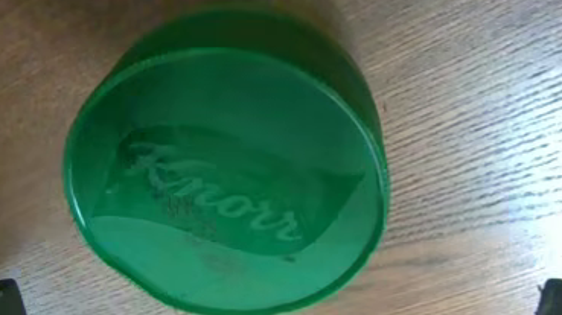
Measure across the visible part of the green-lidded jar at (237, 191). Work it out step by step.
Real size ≈ 6.8 cm
Endpoints: (167, 24), (287, 310)
Size in the image = √((287 - 167)² + (310 - 24)²) = 310 px
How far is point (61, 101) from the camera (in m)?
0.18
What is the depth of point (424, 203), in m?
0.20
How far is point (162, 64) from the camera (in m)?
0.09
